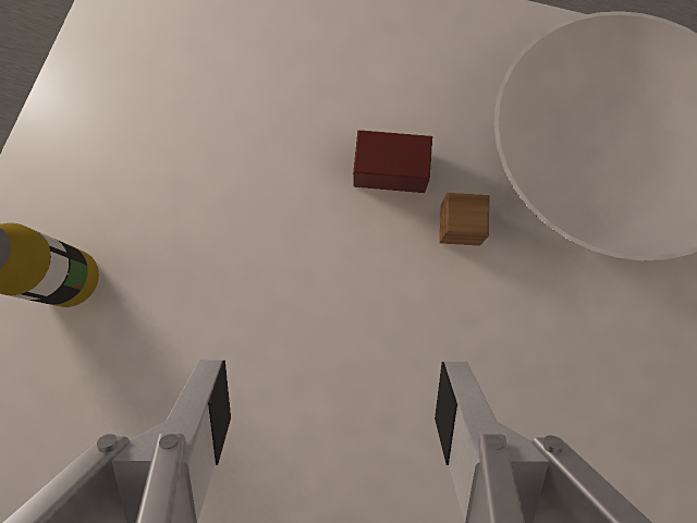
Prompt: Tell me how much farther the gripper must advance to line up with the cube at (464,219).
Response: ~179 millimeters

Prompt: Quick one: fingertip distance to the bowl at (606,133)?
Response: ~316 millimeters

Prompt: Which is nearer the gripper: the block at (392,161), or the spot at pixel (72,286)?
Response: the block at (392,161)

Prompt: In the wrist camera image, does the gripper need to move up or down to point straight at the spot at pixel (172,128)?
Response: up

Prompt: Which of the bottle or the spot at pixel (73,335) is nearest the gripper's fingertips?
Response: the bottle

